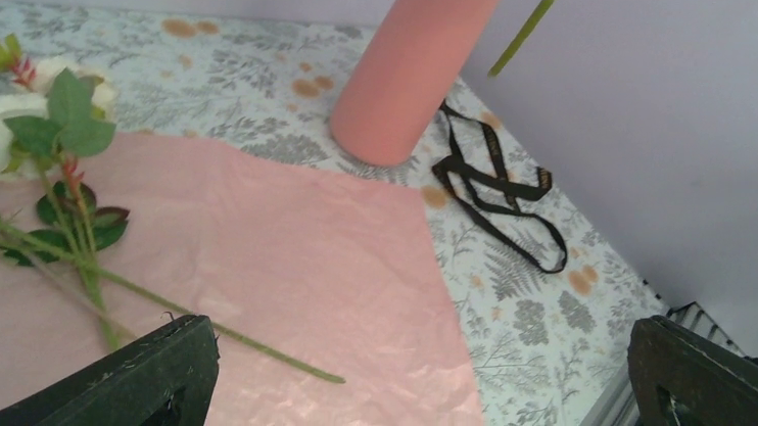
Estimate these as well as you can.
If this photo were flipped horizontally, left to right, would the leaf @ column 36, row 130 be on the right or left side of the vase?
Right.
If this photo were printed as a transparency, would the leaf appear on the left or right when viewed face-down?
Right.
